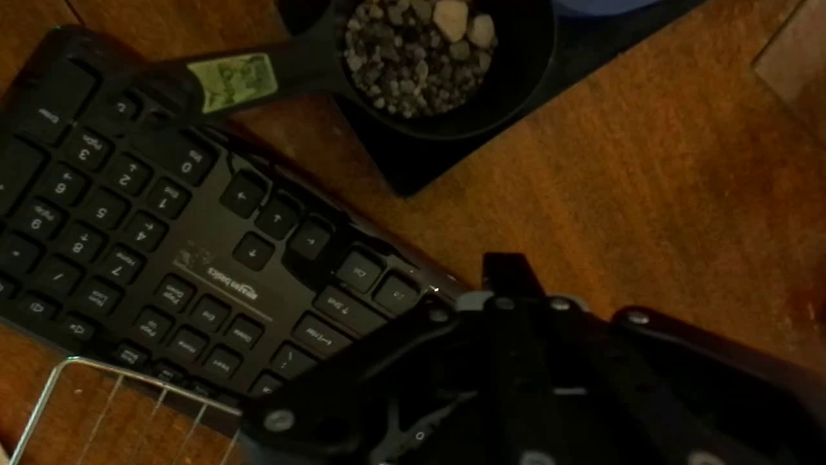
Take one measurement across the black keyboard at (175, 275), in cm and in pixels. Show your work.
Physical size ≈ 12.8 cm
Opposite edges: (115, 363), (263, 150)
Size in pixels = √((263 - 115)² + (363 - 150)²) = 259 px
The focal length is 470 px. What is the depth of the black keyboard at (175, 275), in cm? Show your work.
Depth = focal length · physical size / size in pixels = 470 · 12.8 / 259 = 23.2 cm
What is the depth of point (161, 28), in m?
0.219
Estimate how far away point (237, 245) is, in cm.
23.1
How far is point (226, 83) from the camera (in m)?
0.165
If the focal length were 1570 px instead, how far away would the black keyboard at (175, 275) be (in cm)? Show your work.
Depth = focal length · physical size / size in pixels = 1570 · 12.8 / 259 = 77.6 cm
